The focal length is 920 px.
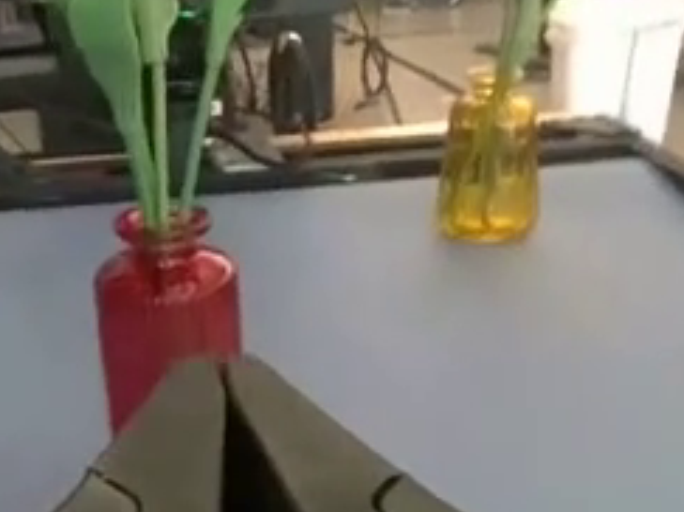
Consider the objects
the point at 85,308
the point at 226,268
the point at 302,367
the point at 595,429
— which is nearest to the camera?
the point at 226,268

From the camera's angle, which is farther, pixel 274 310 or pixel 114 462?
pixel 274 310

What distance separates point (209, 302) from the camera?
30.2 centimetres

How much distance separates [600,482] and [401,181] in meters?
0.400

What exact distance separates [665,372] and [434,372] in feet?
0.357

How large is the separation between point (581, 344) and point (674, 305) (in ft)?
0.250

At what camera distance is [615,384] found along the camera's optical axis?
18.85 inches

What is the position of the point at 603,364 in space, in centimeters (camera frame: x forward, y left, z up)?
(49.6, -12.6, -5.4)

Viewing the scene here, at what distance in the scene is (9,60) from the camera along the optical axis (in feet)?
3.384

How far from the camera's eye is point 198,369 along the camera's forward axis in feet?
0.326

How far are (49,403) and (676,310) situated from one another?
346 millimetres

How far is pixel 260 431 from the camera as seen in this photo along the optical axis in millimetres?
84

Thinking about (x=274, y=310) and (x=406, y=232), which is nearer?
(x=274, y=310)

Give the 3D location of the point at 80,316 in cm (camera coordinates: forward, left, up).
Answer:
(53.5, 15.9, -3.7)

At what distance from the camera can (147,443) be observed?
3.09 inches

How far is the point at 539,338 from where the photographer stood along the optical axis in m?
0.521

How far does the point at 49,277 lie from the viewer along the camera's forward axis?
1.929 ft

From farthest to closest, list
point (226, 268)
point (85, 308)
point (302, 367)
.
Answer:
point (85, 308) → point (302, 367) → point (226, 268)

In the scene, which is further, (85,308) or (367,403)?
(85,308)

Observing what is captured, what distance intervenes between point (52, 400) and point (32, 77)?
0.671 m

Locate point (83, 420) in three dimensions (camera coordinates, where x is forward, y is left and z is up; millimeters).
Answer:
(430, 126, -81)

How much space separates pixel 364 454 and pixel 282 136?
0.750 m

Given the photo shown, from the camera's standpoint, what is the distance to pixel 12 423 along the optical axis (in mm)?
425
